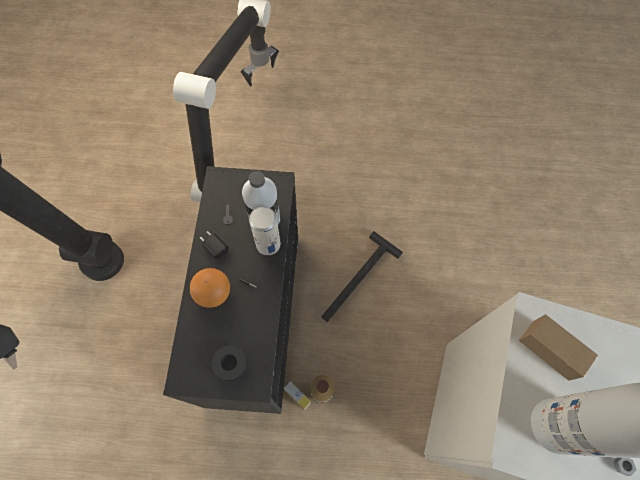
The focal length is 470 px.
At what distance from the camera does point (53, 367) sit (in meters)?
1.29

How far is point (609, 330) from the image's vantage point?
856 mm

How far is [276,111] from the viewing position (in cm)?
164.6

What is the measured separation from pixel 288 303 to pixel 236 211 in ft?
1.32

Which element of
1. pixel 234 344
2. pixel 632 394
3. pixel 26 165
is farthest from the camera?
pixel 26 165

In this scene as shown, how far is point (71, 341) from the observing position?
1.32 m

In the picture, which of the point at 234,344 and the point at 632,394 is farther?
the point at 234,344

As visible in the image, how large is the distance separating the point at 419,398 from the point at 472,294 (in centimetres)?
34.6

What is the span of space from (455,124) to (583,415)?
119.2cm

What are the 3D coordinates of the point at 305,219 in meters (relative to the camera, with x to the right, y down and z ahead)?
(-0.046, -0.065, 1.483)

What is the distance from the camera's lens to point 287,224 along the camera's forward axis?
3.456ft

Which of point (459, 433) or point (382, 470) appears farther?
point (382, 470)

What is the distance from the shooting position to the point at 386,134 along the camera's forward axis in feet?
5.30

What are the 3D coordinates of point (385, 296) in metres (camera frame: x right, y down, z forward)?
(0.193, 0.167, 1.388)

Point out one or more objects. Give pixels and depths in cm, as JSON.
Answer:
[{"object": "nut", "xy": [629, 463], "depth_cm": 76.1}, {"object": "box", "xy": [558, 348], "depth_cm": 79.1}]

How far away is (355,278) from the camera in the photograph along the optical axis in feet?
4.54

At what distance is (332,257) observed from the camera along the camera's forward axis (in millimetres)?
1434

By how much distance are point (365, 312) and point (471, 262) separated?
1.200 ft
